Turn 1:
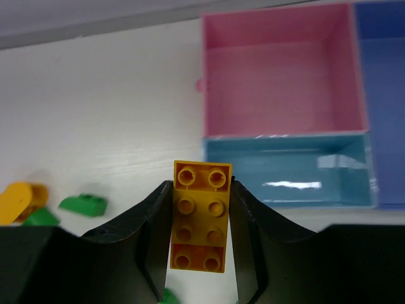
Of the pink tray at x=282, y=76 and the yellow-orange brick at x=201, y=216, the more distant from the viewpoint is the pink tray.
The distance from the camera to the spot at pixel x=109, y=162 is 0.339 metres.
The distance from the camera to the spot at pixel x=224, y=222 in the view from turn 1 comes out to 0.133 metres.
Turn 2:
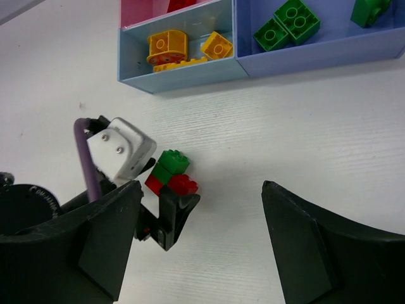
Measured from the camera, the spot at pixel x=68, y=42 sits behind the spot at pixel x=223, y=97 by 0.147 metres.
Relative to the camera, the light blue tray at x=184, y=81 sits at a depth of 0.345 metres.
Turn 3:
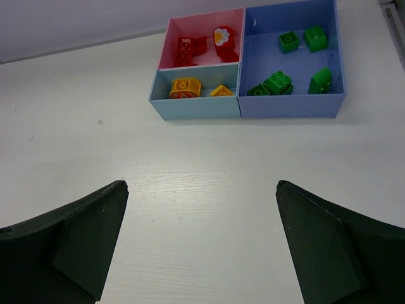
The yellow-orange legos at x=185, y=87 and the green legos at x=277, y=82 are 0.175 metres apart.
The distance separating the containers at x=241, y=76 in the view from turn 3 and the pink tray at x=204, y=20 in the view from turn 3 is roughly 0.193 metres.
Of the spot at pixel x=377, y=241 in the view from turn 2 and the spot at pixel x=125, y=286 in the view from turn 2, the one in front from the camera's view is the spot at pixel x=377, y=241 in the view from turn 2.
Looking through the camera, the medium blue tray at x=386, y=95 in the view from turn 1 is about 0.316 metres away.
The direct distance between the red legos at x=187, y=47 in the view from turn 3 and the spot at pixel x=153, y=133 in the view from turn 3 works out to 0.211 metres.
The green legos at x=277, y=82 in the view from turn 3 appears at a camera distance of 0.436 metres.
